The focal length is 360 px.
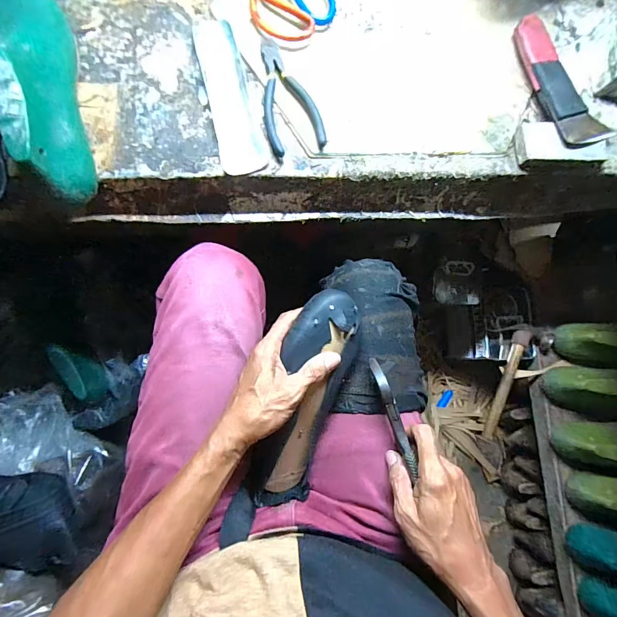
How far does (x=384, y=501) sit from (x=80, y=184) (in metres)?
0.470

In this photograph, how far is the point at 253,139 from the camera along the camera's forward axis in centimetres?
42.5

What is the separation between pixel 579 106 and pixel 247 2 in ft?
1.400

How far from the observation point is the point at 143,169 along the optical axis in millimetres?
412

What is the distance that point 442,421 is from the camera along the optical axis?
935 millimetres

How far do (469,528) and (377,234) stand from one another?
769 millimetres

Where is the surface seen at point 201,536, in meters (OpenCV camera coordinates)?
(-0.112, 0.238, 0.378)

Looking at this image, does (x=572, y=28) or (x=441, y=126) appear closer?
(x=441, y=126)

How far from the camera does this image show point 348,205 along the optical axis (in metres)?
0.480

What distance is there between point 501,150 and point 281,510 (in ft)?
1.632

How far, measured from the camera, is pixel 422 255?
0.918m

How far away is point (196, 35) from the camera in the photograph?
17.00 inches

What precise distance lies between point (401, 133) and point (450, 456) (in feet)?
2.650

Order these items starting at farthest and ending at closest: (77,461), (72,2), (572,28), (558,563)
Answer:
(558,563) → (77,461) → (572,28) → (72,2)

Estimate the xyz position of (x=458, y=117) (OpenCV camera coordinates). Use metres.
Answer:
(0.185, -0.236, 0.448)

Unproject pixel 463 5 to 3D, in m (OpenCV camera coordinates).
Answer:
(0.204, -0.399, 0.478)

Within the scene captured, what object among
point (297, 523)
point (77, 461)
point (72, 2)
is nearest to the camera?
point (297, 523)

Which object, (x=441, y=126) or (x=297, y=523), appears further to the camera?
(x=441, y=126)

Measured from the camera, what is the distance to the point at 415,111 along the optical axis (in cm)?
44.3

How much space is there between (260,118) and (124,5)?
8.78 inches

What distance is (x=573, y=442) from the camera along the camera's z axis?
688 mm

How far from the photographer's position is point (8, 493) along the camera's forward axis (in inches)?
23.49
